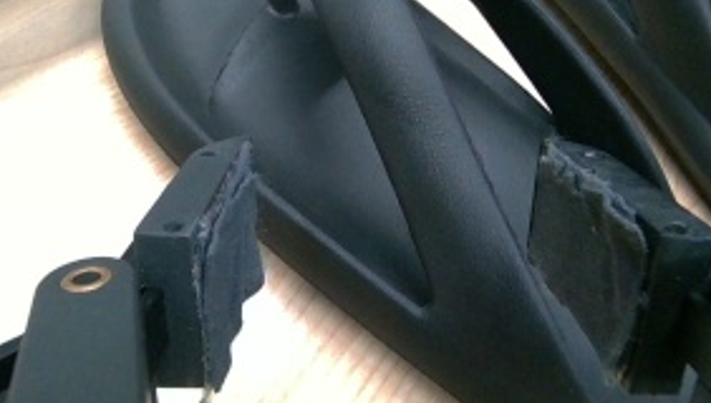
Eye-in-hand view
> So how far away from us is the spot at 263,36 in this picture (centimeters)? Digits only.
19.2
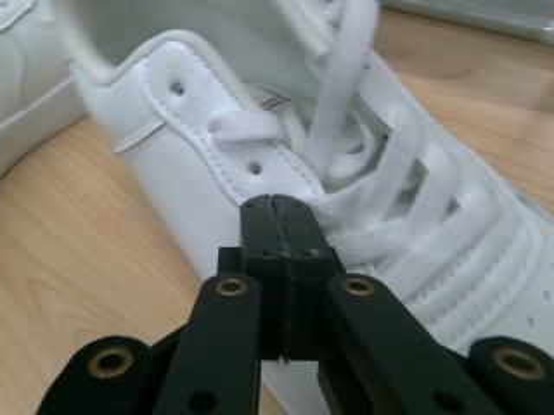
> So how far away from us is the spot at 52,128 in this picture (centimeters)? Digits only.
23.4
